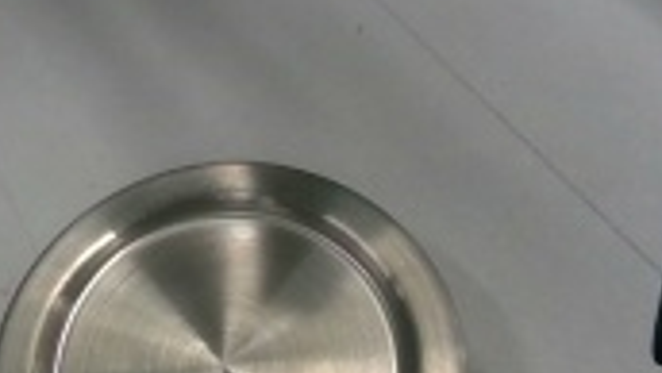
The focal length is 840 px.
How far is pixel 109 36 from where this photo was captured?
0.611 feet

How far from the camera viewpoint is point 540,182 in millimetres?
164

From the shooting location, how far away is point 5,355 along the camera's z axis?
0.408 feet

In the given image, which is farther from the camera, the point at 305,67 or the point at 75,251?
the point at 305,67

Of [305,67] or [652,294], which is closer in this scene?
[652,294]

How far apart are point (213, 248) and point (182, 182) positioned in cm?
1.4

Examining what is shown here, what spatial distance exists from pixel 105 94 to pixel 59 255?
54 mm

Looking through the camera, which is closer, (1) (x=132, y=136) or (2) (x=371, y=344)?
(2) (x=371, y=344)

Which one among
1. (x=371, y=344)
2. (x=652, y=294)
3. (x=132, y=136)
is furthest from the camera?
(x=132, y=136)

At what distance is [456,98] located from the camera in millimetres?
175

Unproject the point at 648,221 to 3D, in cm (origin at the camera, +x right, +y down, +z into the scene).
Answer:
(5.6, 0.6, 15.8)

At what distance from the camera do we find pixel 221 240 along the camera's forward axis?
136 mm

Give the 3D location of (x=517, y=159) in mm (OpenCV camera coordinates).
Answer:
(35, -5, 166)

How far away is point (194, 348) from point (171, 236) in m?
0.020

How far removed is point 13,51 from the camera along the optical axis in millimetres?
184

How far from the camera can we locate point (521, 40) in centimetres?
18.3

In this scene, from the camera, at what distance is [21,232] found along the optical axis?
158 millimetres

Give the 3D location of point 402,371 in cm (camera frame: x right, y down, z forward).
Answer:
(1.0, 2.7, 12.3)

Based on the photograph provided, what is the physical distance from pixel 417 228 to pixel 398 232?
23mm

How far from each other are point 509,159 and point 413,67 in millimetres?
29

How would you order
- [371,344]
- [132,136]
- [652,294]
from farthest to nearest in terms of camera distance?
[132,136] > [652,294] > [371,344]

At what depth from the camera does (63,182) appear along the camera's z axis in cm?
16.5

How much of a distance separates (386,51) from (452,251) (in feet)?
0.163
